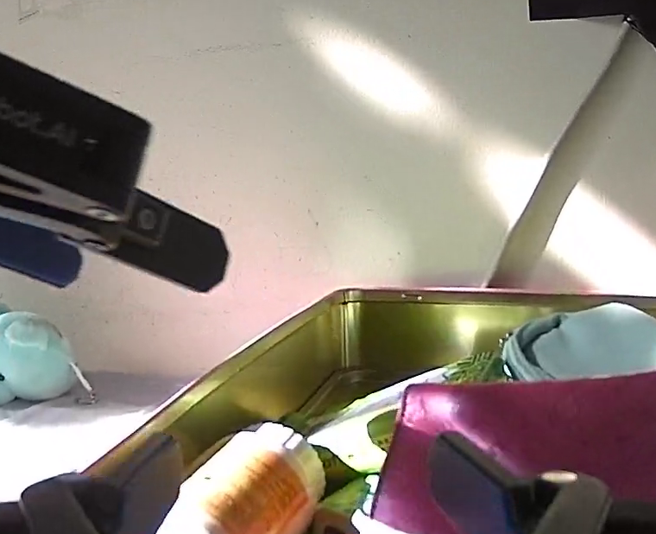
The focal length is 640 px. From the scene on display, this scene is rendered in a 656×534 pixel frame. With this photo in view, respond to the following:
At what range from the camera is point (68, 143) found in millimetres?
101

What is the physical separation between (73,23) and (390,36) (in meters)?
0.234

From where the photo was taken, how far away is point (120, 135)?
0.351 feet

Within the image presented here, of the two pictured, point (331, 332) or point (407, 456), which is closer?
point (407, 456)

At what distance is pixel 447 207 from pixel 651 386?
0.855ft

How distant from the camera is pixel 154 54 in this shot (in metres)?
0.425

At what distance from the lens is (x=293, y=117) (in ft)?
1.372

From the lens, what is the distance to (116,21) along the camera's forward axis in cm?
42.4

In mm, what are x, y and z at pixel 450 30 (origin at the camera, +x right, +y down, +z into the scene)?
(78, -151, 387)

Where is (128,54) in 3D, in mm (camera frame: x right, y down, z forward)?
(-142, -153, 428)

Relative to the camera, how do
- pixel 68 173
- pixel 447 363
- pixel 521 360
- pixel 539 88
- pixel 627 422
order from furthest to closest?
pixel 447 363 → pixel 539 88 → pixel 521 360 → pixel 627 422 → pixel 68 173

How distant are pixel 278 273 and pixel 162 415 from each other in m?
0.225

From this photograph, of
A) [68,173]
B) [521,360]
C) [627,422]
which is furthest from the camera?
[521,360]

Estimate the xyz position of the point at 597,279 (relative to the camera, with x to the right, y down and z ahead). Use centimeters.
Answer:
(18.1, 0.7, 40.4)

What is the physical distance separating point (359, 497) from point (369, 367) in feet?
0.642

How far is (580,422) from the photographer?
0.549 feet

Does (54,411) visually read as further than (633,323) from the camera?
Yes

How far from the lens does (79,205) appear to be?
4.28 inches

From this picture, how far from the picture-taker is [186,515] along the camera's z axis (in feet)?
0.610

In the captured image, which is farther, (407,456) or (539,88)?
(539,88)

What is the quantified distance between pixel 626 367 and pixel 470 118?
0.189 meters

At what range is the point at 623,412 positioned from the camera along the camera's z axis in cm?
16.2

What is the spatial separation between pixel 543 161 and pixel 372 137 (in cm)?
11.2
